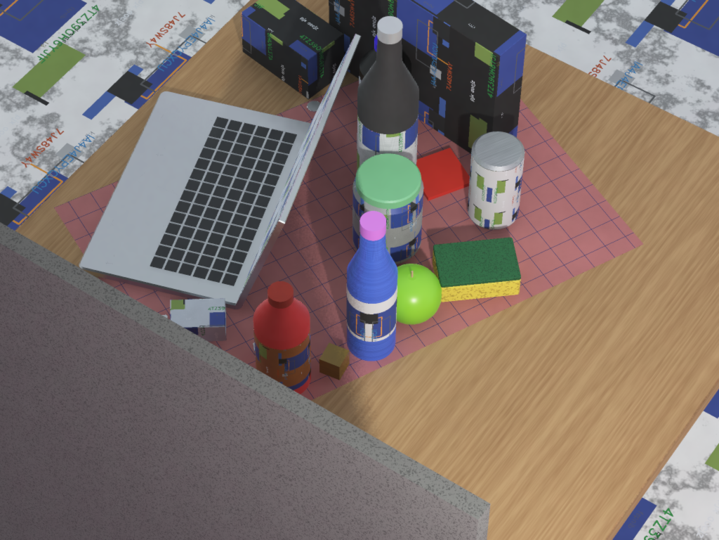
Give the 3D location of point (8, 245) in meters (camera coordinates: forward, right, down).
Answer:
(2.006, -0.337, -0.023)

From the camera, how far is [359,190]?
2.552m

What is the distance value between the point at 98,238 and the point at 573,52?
1.510m

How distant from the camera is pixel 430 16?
103.47 inches

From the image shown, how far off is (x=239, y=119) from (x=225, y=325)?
0.343 metres

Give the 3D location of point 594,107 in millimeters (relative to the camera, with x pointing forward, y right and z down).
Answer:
(2806, 316, -218)

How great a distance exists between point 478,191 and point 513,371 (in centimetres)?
24.1

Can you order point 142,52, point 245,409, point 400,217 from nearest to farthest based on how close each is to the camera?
point 245,409, point 400,217, point 142,52

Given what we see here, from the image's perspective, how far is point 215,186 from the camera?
2.699 metres

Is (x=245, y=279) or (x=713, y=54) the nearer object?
(x=245, y=279)

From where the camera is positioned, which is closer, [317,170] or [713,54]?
[317,170]

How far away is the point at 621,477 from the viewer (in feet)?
8.014

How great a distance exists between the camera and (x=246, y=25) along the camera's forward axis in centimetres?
281.4

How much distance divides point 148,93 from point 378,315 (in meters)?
1.480

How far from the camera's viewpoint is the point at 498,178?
2.588 meters

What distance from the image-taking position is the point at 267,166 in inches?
107.06

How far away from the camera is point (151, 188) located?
269.7cm
